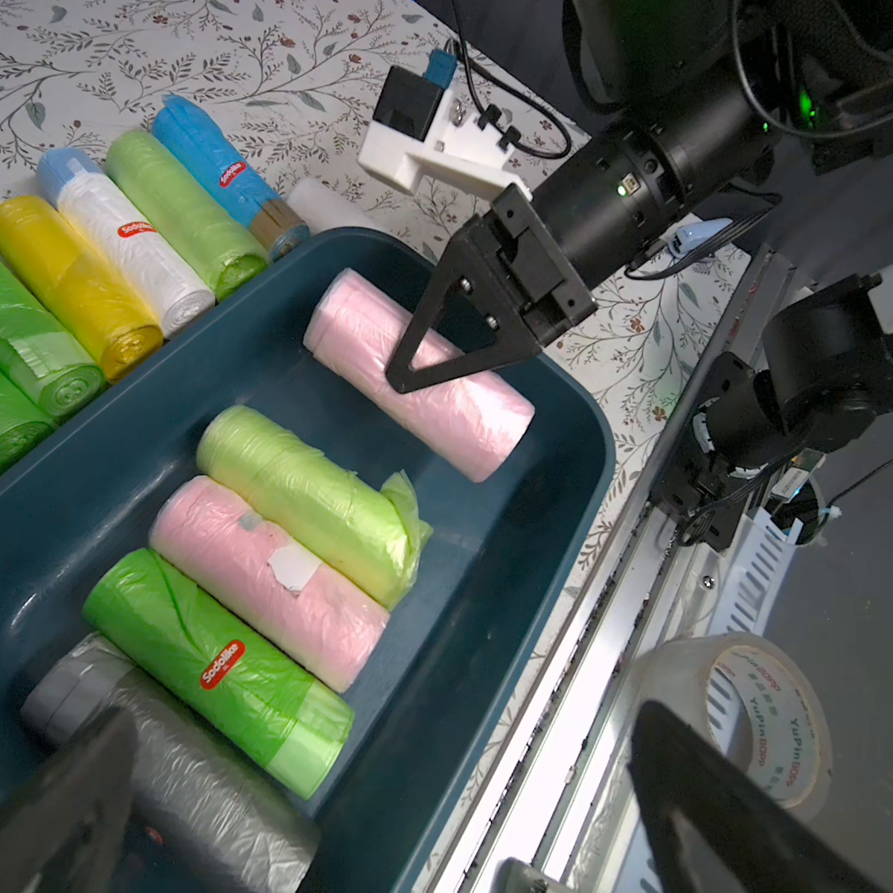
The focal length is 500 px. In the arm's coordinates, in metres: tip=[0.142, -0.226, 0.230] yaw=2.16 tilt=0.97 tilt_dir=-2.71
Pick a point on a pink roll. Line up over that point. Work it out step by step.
Pink roll: pixel (472, 426)
Going straight down, the gripper lands at: (299, 727)
Offset right in the image ≈ 0.077 m
Offset up in the image ≈ 0.133 m
Image right, in the arm's axes = (cos(yaw), sin(yaw)) = (cos(2.16), sin(2.16)) = (-0.556, 0.831)
Image up, in the arm's axes = (-sin(yaw), cos(yaw)) = (-0.831, -0.556)
Move = offset right · image right + offset up · image up = 0.077 · (-0.556, 0.831) + 0.133 · (-0.831, -0.556) = (-0.153, -0.010) m
Goal = tip + move = (0.142, -0.226) + (-0.153, -0.010) = (-0.011, -0.236) m
Length of the move = √((-0.153)² + (-0.010)²) = 0.153 m
Already lined up (within 0.02 m)? 0.153 ≥ 0.02, so no
